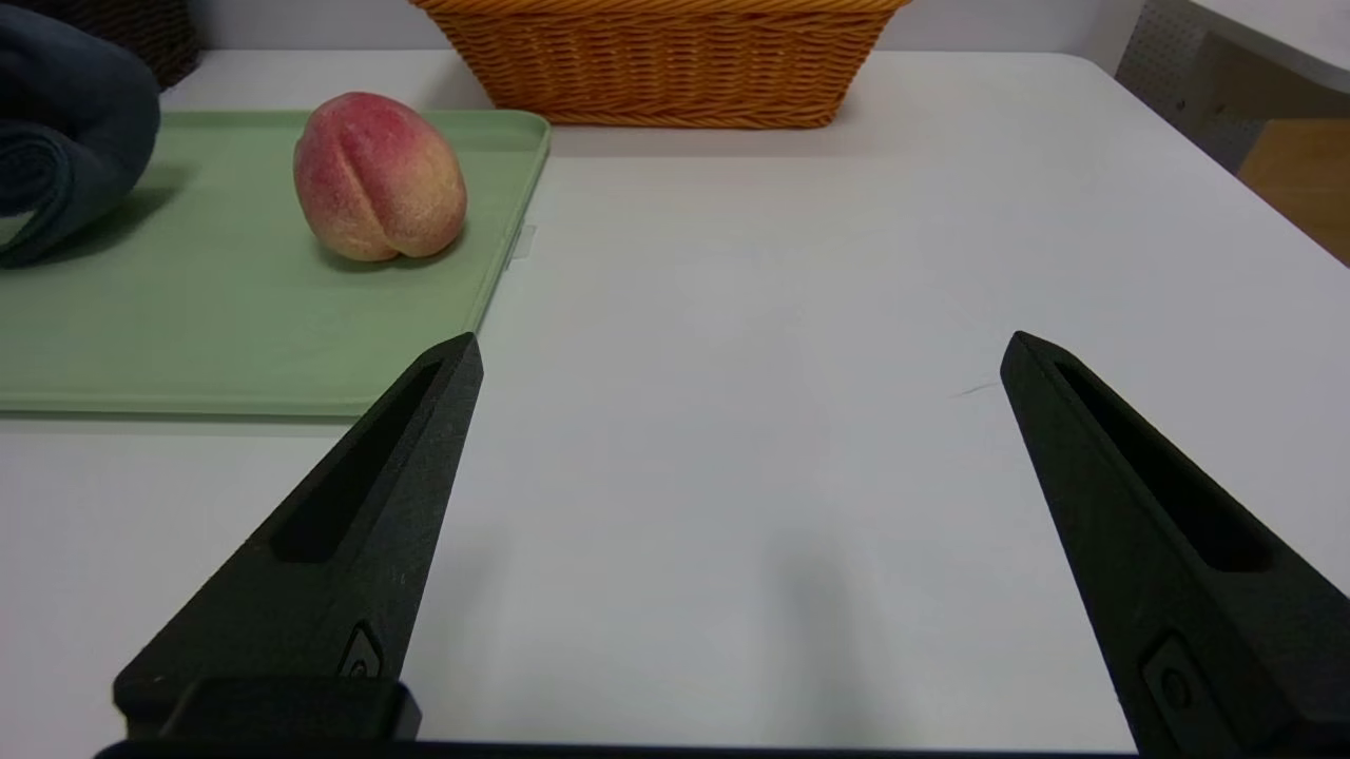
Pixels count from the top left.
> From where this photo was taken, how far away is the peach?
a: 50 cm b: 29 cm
b: 29 cm
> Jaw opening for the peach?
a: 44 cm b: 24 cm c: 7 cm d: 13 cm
c: 7 cm
